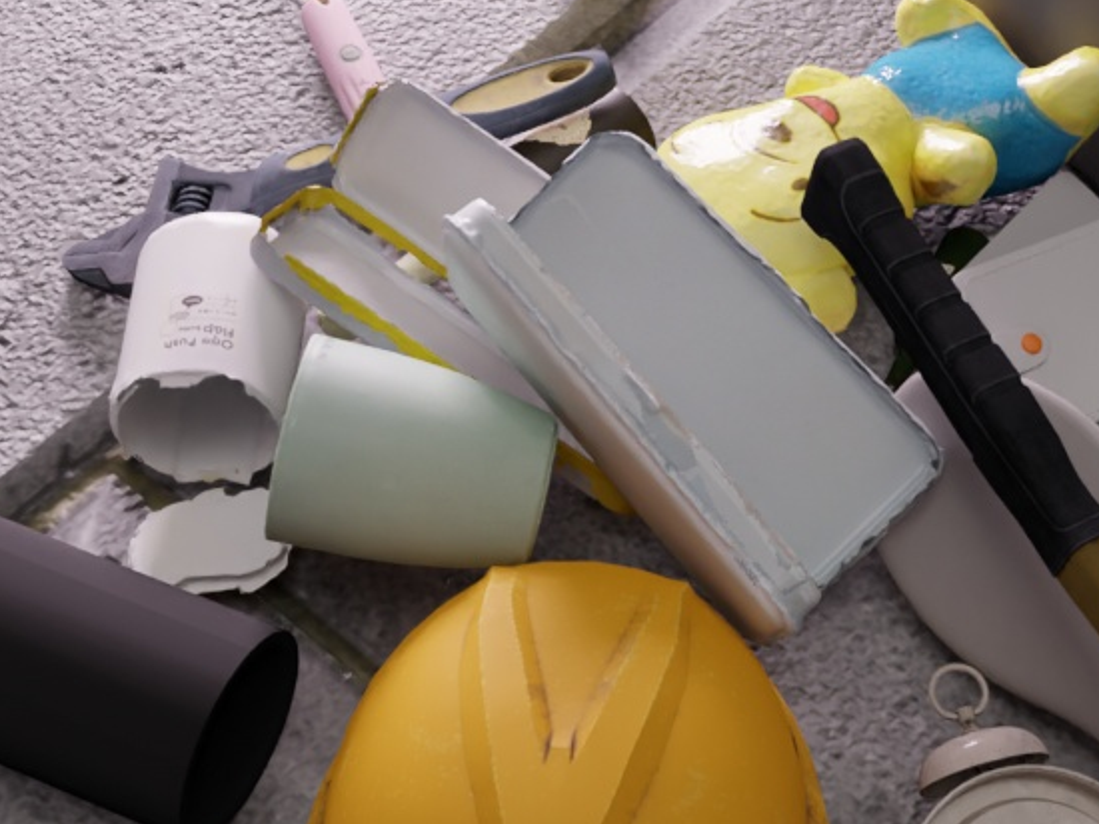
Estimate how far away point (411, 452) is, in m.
0.704
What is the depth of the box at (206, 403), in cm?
78.2
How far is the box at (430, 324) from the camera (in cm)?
80.4
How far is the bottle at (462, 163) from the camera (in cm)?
86.1
